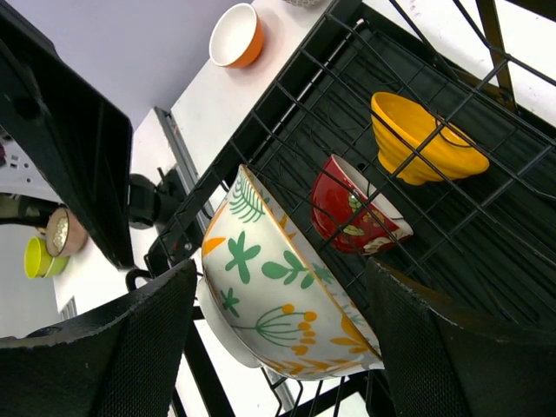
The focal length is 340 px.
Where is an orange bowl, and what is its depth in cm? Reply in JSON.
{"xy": [236, 43], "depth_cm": 65.7}
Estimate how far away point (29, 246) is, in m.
0.930
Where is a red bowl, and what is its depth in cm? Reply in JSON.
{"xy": [336, 201], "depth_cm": 32.1}
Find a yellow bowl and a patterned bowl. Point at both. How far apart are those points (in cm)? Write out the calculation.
Yellow bowl: at (37, 258), depth: about 91.7 cm
Patterned bowl: at (276, 293), depth: about 12.3 cm
Offset across the image: about 67.5 cm
Depth offset = 91.7 - 12.3 = 79.4 cm
Distance = sqrt(offset across the image^2 + depth offset^2) = sqrt(67.5^2 + 79.4^2) = 104.2 cm
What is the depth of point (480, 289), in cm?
34.4
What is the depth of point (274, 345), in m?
0.129
